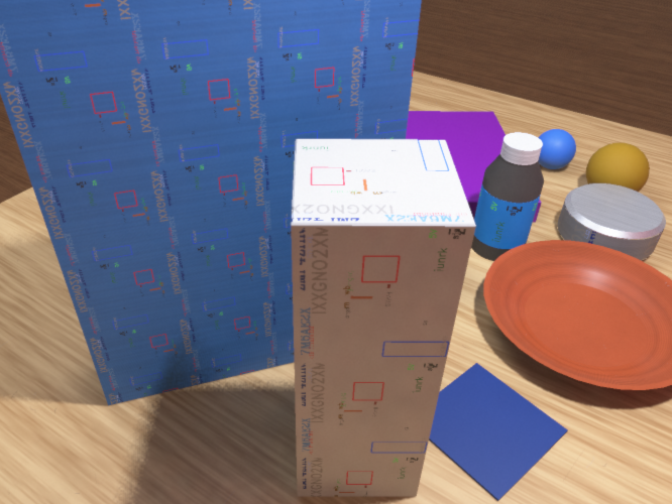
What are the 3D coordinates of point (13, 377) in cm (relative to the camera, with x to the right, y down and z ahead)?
(-22.7, 8.8, 41.2)

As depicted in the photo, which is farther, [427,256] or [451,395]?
[451,395]

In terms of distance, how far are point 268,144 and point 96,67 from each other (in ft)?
0.302

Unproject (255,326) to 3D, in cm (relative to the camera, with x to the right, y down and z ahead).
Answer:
(-5.4, 4.9, 39.5)

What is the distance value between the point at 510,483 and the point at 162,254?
0.247 metres

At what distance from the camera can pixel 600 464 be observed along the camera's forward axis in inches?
14.76

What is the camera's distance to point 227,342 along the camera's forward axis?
1.297 feet

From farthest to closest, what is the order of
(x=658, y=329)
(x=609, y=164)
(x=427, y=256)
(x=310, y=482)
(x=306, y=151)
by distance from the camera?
(x=609, y=164), (x=658, y=329), (x=310, y=482), (x=306, y=151), (x=427, y=256)

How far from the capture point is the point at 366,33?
295mm

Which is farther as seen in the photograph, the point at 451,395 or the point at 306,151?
the point at 451,395

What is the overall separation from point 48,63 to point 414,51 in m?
0.175

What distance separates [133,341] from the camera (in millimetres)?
368

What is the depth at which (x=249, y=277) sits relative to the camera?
367 mm

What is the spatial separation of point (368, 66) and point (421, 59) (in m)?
2.396

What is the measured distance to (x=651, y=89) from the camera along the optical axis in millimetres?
2376

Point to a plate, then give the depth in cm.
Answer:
[596,315], 47.3 cm

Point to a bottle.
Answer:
(509,197)

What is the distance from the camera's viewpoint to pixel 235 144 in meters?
0.309

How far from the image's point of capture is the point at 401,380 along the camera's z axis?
11.23 inches

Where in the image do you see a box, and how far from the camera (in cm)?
(372,307), 25.4 cm

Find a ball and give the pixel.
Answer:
[619, 166]
